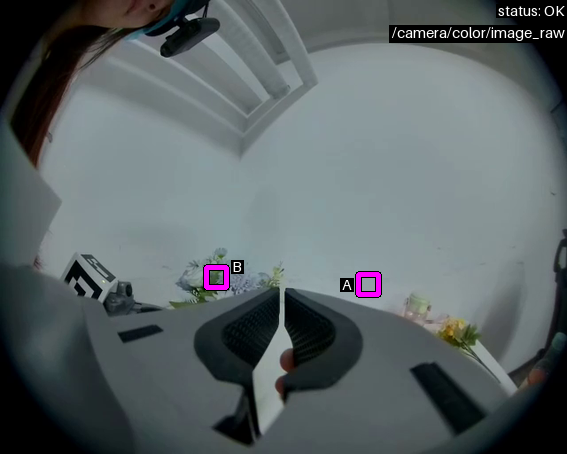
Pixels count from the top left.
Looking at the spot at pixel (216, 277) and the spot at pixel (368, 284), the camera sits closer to the spot at pixel (216, 277).
